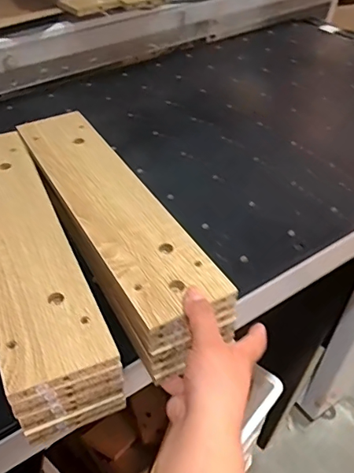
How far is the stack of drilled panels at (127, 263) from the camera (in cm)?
54.6
